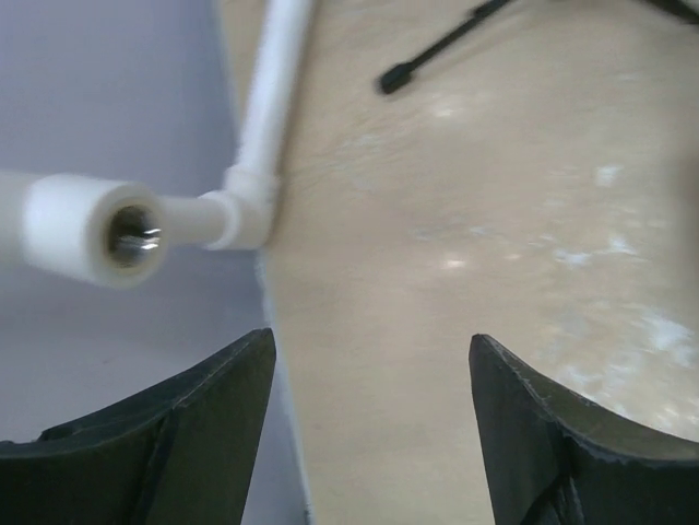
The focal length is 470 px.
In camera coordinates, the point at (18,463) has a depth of 0.05 m.
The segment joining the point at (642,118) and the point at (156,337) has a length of 0.29 m.
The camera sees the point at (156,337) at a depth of 0.28 m.
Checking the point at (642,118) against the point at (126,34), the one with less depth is the point at (642,118).
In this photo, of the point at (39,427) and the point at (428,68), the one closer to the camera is the point at (39,427).
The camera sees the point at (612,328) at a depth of 0.24 m.
